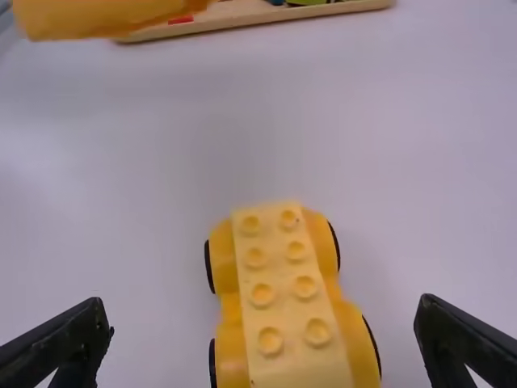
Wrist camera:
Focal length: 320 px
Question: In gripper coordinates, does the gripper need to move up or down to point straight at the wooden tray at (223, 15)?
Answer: Up.

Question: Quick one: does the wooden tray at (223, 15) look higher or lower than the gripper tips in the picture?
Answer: Higher.

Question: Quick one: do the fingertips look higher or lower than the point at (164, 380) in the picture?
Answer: Higher.

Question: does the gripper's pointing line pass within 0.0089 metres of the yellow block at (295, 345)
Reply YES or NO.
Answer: NO.

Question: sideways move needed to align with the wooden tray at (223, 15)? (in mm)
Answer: Left: 50 millimetres.

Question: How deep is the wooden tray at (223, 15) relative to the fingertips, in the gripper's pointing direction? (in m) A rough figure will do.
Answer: Around 0.41 metres.

